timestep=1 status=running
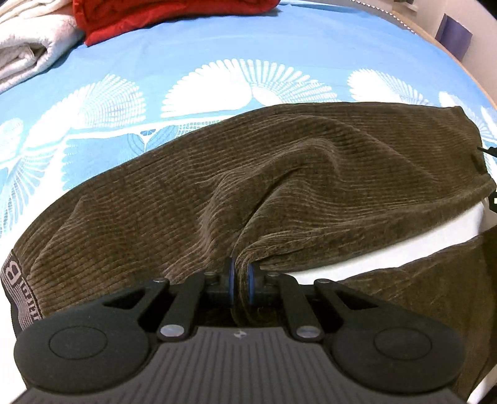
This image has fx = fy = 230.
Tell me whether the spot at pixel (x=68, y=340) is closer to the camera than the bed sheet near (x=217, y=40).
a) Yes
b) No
a)
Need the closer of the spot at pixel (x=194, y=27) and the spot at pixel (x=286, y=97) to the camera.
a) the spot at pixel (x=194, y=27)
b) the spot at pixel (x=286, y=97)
b)
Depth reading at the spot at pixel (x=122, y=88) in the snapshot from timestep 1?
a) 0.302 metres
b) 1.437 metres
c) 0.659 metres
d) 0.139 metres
a)
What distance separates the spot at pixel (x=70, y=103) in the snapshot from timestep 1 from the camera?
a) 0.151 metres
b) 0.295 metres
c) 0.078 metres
b)
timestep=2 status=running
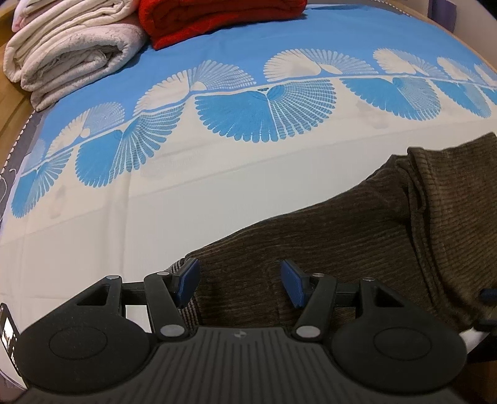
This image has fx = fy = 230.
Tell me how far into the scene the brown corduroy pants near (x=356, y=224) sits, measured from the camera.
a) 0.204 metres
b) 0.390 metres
a)
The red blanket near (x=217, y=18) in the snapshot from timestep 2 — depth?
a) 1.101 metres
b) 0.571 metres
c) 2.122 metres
b)
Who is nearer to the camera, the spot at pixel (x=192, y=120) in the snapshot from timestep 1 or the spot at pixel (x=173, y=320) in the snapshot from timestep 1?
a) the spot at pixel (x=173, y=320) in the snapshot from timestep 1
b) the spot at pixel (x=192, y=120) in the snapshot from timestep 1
a)
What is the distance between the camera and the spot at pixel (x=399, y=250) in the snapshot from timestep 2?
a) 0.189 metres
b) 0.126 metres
a)
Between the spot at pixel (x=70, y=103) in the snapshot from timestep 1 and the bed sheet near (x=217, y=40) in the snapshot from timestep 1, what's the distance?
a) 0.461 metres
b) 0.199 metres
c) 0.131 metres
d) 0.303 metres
d)
